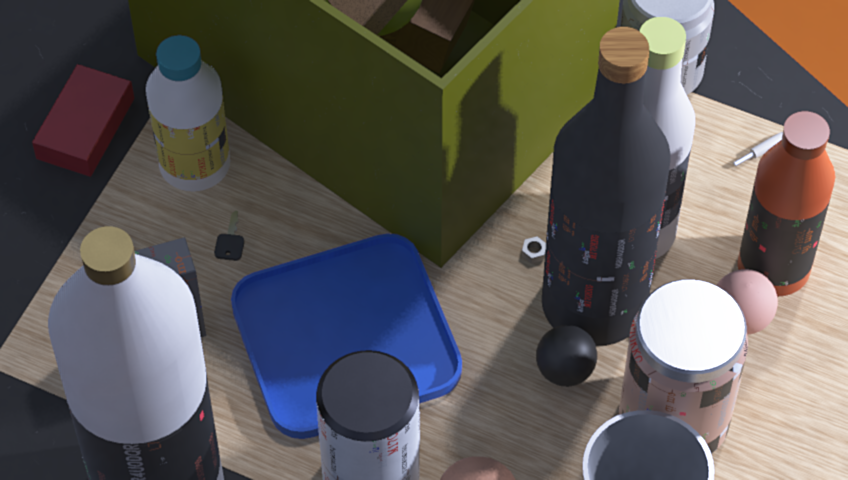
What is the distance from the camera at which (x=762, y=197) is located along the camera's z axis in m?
1.58

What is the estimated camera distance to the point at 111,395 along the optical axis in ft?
4.54

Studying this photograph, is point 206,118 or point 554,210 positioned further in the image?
point 206,118

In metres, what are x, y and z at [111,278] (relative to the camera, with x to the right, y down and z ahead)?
(-0.177, 0.022, 1.326)

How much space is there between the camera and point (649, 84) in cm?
152.9

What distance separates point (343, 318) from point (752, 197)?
300 millimetres

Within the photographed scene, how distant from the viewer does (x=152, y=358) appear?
1.37 metres

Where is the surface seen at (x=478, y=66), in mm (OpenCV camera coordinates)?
(36, -113, 1524)

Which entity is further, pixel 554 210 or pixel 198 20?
pixel 198 20

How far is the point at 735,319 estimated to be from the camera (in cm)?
151.1

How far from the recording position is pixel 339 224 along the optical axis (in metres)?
1.70

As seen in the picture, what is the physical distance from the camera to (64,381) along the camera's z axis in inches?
55.50

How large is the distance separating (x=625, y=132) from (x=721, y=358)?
16.1 centimetres

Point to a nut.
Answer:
(533, 256)

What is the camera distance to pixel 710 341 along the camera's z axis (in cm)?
150.3

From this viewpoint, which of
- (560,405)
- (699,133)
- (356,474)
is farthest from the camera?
(699,133)

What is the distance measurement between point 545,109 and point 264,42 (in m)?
0.21

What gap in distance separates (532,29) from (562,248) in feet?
0.49
